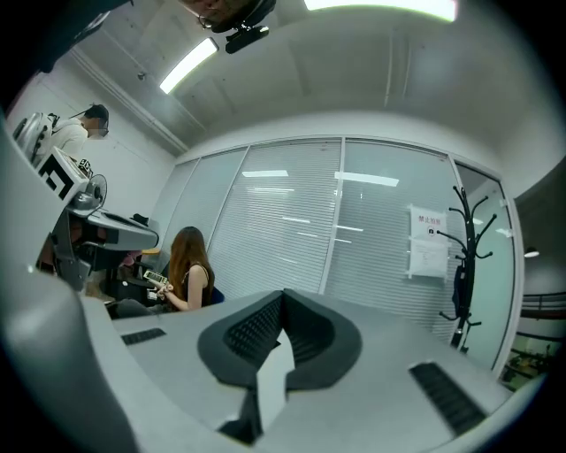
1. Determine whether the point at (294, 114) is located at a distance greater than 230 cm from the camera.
No.
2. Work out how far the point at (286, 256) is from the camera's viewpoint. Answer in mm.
~912 mm.
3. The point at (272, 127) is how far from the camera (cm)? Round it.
~142 cm.
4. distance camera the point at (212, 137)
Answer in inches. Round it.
~76 in.
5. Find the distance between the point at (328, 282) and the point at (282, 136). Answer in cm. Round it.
~145 cm.
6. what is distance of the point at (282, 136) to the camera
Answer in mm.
~1299 mm.
